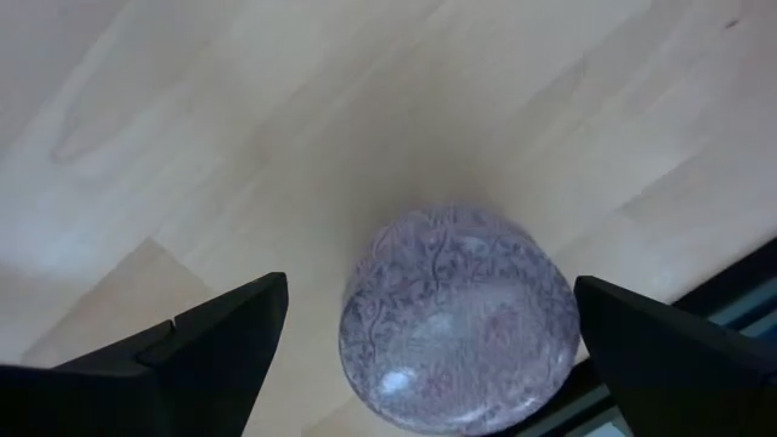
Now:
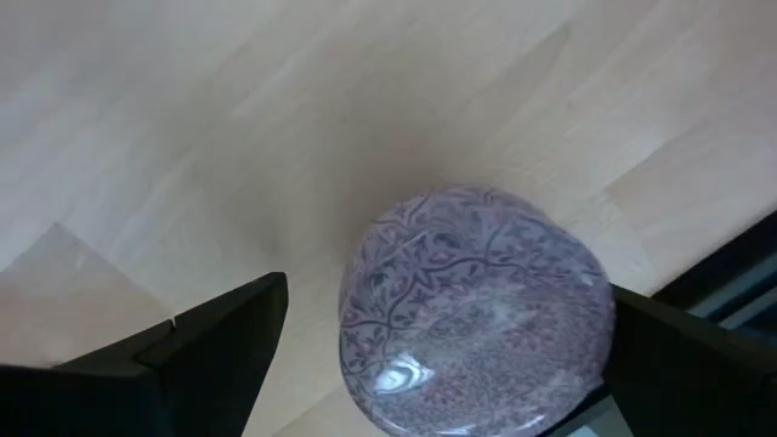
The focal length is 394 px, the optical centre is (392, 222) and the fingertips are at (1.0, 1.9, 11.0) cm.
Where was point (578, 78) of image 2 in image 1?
[594, 107]
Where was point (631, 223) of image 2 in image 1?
[649, 237]
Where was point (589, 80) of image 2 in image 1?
[604, 109]
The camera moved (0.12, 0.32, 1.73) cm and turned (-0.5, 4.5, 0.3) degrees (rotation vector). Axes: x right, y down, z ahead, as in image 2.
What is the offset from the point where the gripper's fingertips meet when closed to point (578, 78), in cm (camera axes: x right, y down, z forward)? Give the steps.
In image 1: (594, 107)
Lens distortion: small
Without the rotation = (594, 107) rotated by (0.5, -4.5, -0.3) degrees = (556, 107)
Parallax in y = 107 − 78 = 29 px
Pixels from centre = 107 − 222 = -115 px
Depth = (focal length × move down − pixels from centre × move ahead) ÷ parallax = (394 × 0.32 − (-115) × 1.73) ÷ 29 = (126.08 − (-198.95)) ÷ 29 = 325.03 ÷ 29 = 11.2 cm
Right of the camera = (x − centre x) × depth ÷ focal length = (578 − 392) × 11.2 ÷ 394 = 5.3 cm
Down from the camera = (y − centre y) × depth ÷ focal length = (78 − 222) × 11.2 ÷ 394 = -4.1 cm
From the fingertips = (right, down, depth) − fingertips = (5.3, -4.1, 11.2) − (1.0, 1.9, 11.0) = (4.3, -6.0, 0.2) cm
Between the fingers? no
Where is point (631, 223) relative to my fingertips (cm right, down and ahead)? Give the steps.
In image 1: (649, 237)
Lens distortion: small
Without the rotation = (649, 237) rotated by (0.5, -4.5, -0.3) degrees = (607, 232)
Parallax in x = 607 − 631 = -24 px
Pixels from centre = 607 − 392 = 215 px
Depth = (focal length × move right − pixels from centre × move ahead) ÷ parallax = (394 × 0.12 − 215 × 1.73) ÷ (-24) = (47.28 − 371.95) ÷ (-24) = -324.67 ÷ (-24) = 13.5 cm
Right of the camera = (x − centre x) × depth ÷ focal length = (631 − 392) × 13.5 ÷ 394 = 8.2 cm
Down from the camera = (y − centre y) × depth ÷ focal length = (223 − 222) × 13.5 ÷ 394 = 0.0 cm
From the fingertips = (right, down, depth) − fingertips = (8.2, 0.0, 13.5) − (1.0, 1.9, 11.0) = (7.2, -1.9, 2.5) cm
Between the fingers? no
